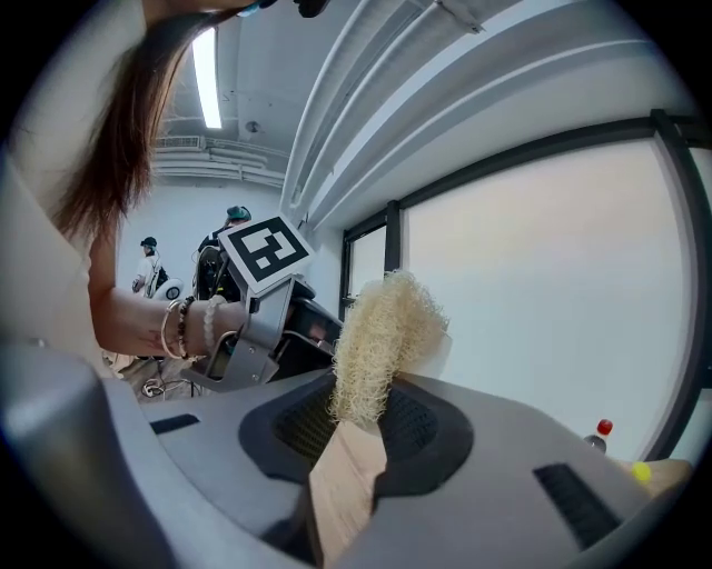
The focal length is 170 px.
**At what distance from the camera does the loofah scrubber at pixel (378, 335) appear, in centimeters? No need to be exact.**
Around 10 cm.

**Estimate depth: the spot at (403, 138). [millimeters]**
Maybe 735 mm.

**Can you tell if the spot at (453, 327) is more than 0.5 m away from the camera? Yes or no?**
Yes

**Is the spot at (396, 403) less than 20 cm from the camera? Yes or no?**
Yes

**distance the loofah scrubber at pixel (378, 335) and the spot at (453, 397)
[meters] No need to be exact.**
That's roughly 0.05 m.

